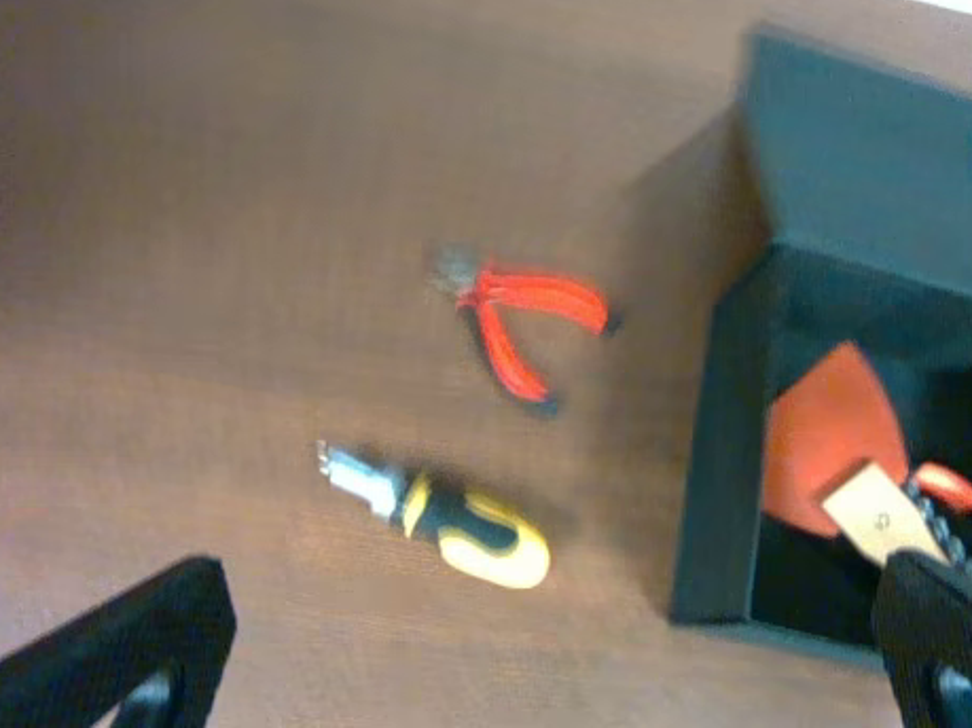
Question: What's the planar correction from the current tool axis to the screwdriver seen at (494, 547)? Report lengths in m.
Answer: 0.029 metres to the left, then 0.143 metres down

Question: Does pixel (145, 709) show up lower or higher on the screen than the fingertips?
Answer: lower

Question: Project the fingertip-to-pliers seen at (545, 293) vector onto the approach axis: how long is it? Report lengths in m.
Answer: 0.284 metres

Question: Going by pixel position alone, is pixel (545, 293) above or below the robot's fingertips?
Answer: above

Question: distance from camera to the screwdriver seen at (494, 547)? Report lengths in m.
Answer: 0.307 metres

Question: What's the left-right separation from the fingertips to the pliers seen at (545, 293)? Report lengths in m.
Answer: 0.008 metres to the left

